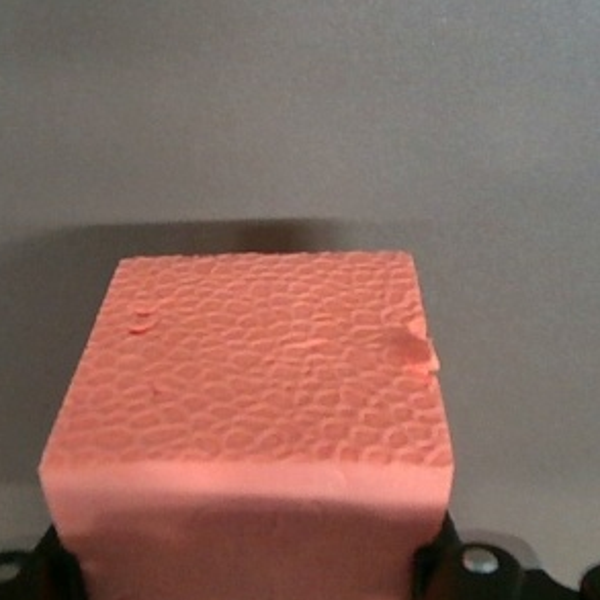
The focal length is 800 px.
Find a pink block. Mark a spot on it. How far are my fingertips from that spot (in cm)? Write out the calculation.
Where the fingertips would meet: pixel (262, 484), depth: about 16.4 cm
Pink block: pixel (248, 463), depth: about 11.1 cm
Ahead = object depth - fingertip depth = 11.1 - 16.4 = -5.3 cm
Right of the fingertips: about 0.2 cm
Down from the fingertips: about -2.2 cm
Straight-line distance = sqrt(ahead^2 + right^2 + down^2) = sqrt((-5.3)^2 + 0.2^2 + (-2.2)^2) = 5.7 cm
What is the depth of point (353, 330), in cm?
13.7
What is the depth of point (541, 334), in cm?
20.8
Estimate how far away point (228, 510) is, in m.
0.113
